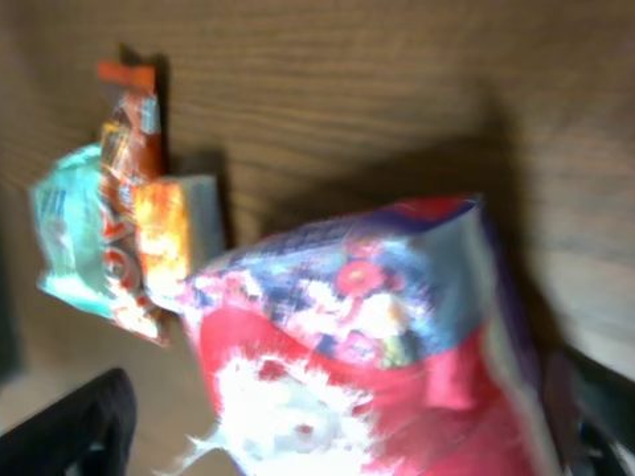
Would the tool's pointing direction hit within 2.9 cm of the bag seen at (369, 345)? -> Yes.
